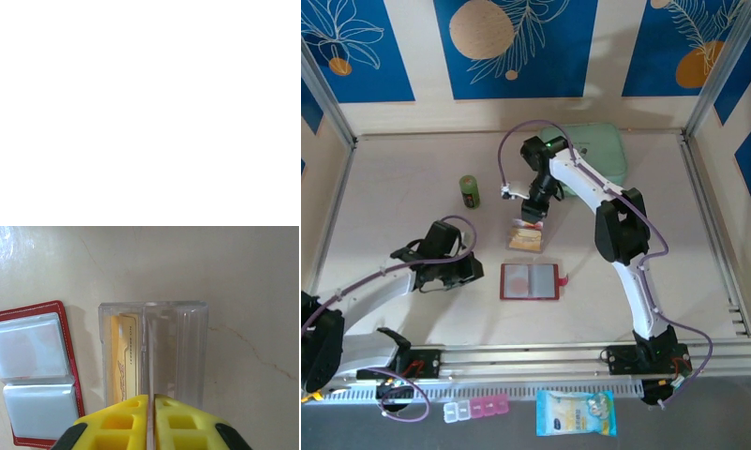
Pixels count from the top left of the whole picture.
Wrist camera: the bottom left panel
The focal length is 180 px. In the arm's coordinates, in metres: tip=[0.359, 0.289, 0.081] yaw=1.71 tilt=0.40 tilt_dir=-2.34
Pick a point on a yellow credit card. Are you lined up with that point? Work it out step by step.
Yellow credit card: pixel (124, 361)
Going straight down, the gripper lands at: (167, 371)
Offset right in the image ≈ -0.032 m
Offset up in the image ≈ 0.009 m
Image right, in the arm's axes = (cos(yaw), sin(yaw)) = (cos(1.71), sin(1.71)) = (-0.139, 0.990)
Image up, in the arm's axes = (-sin(yaw), cos(yaw)) = (-0.990, -0.139)
Move = offset right × image right + offset up × image up = -0.032 × (-0.139, 0.990) + 0.009 × (-0.990, -0.139) = (-0.004, -0.033) m
Target = tip + move = (0.359, 0.289) + (-0.004, -0.033) = (0.355, 0.256) m
Distance to move = √((-0.004)² + (-0.033)²) = 0.033 m
Lined up (within 0.02 m)? 0.033 ≥ 0.02, so no
